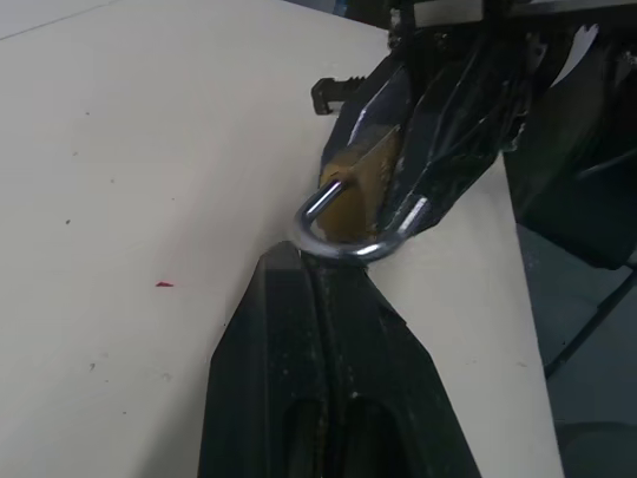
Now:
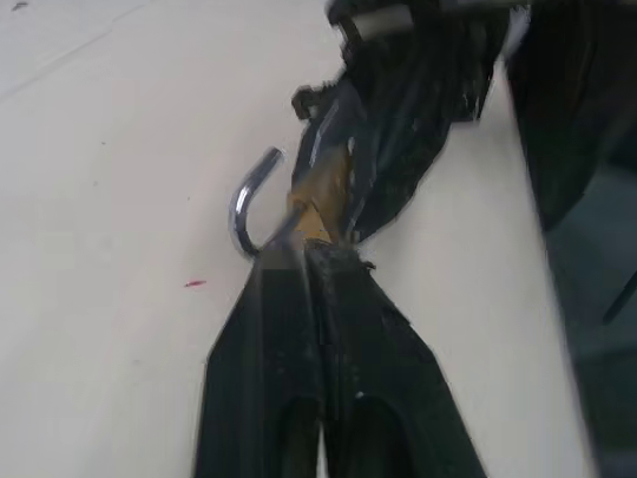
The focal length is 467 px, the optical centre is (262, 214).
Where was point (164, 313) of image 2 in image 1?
[129, 312]
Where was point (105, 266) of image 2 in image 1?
[68, 247]
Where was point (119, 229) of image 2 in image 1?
[90, 210]
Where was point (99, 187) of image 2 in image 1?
[74, 160]
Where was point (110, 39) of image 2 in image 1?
[107, 14]
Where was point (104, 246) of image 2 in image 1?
[70, 225]
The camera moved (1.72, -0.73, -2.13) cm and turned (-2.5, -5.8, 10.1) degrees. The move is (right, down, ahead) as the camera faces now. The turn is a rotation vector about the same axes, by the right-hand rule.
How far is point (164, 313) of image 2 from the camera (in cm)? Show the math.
In image 1: (129, 312)
Lens distortion: small
Without the rotation = (129, 312) rotated by (2.5, 5.8, -10.1) degrees = (196, 306)
Shift in x = 196 - 164 = 32 px
Pixels from centre = 196 - 262 = -66 px
Depth = (focal length * move right - pixels from centre * move ahead) / shift = (467 * 1.72 - (-66) * (-2.13)) / 32 = (803.24 - 140.58) / 32 = 662.66 / 32 = 20.7 cm
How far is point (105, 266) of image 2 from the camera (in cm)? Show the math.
In image 1: (68, 247)
Lens distortion: small
Without the rotation = (68, 247) rotated by (2.5, 5.8, -10.1) degrees = (128, 254)
Shift in x = 128 - 105 = 23 px
Pixels from centre = 128 - 262 = -134 px
Depth = (focal length * move right - pixels from centre * move ahead) / shift = (467 * 1.72 - (-134) * (-2.13)) / 23 = (803.24 - 285.42) / 23 = 517.82 / 23 = 22.5 cm
